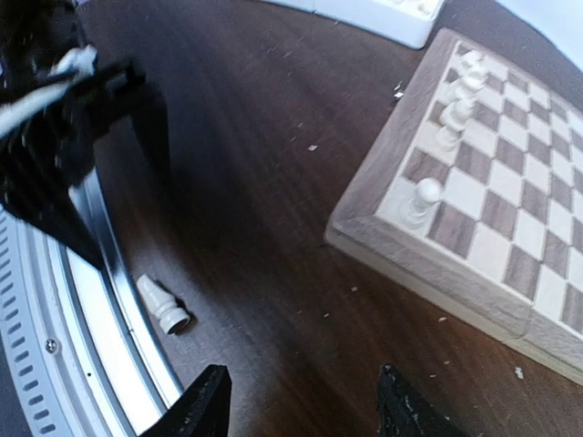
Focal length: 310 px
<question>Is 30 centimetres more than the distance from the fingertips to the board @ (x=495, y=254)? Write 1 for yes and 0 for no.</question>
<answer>1</answer>
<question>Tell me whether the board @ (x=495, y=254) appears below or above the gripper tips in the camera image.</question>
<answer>above</answer>
